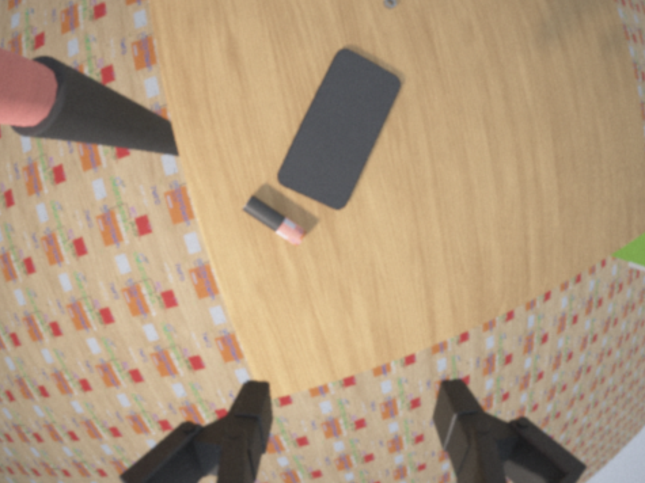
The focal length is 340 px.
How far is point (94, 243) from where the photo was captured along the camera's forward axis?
1097 mm

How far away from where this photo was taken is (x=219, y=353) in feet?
4.222

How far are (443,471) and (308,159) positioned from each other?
7.509 feet

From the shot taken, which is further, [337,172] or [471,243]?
[471,243]

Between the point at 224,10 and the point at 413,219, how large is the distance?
0.304 m

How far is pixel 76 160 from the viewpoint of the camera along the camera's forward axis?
1.018 m

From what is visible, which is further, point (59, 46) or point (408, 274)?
point (59, 46)

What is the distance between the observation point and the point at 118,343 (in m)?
1.194

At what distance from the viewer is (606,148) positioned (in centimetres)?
41.4

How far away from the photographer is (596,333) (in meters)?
1.817

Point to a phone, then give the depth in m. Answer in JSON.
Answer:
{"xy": [338, 129], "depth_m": 0.322}

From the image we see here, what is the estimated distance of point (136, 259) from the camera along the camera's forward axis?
1.145 m

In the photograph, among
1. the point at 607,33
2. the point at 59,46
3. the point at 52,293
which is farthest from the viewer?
the point at 52,293

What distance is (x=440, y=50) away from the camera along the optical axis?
331 millimetres

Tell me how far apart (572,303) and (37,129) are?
237.2 centimetres

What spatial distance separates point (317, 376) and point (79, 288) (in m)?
1.220

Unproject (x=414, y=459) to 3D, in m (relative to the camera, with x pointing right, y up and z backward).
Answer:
(0.550, -1.289, -1.664)

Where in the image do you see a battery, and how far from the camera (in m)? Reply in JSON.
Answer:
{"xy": [274, 220], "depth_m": 0.318}

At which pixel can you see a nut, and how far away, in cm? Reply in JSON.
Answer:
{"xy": [391, 0], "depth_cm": 30.4}

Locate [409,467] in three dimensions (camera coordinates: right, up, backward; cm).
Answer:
(52.7, -135.9, -167.4)
